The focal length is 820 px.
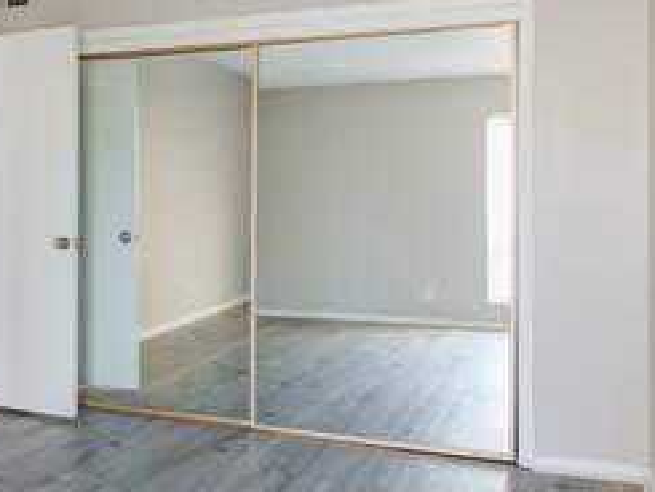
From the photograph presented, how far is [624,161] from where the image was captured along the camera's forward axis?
369 centimetres

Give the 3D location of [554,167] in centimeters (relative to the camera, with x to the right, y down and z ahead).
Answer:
(95, -35, 376)

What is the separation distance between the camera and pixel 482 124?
4308 millimetres

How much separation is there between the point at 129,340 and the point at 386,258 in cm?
153

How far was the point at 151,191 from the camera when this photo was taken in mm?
4422

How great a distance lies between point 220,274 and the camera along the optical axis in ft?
14.7

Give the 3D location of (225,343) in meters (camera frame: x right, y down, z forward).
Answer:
(-0.59, 0.54, 4.61)

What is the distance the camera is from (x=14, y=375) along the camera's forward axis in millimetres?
4319

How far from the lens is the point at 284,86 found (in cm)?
444

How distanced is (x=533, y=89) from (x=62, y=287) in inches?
98.4

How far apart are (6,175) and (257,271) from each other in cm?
148

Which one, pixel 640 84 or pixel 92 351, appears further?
pixel 92 351

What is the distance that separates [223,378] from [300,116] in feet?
5.06

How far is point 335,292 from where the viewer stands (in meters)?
4.83

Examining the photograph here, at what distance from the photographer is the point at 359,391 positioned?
4.65m

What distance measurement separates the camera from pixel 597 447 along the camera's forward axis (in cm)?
378

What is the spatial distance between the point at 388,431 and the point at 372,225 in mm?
1221

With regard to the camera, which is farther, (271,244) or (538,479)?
(271,244)

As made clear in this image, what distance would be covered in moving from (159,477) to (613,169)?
91.4 inches

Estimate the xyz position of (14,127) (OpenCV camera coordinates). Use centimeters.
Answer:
(-171, -65, 424)
